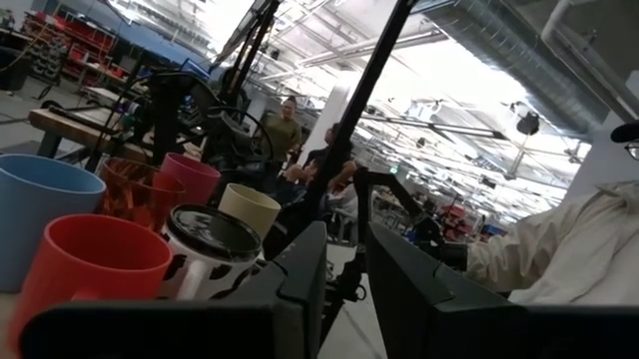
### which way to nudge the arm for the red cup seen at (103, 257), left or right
Left

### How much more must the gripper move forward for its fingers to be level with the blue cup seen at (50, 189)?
13.5 cm

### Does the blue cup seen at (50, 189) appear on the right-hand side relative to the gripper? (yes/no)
No

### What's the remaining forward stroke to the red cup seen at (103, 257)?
13.4 cm

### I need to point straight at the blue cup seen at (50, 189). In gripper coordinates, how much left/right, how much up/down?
Left 22.2 cm; down 3.5 cm

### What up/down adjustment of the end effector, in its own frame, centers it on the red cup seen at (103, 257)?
Down 9.6 cm

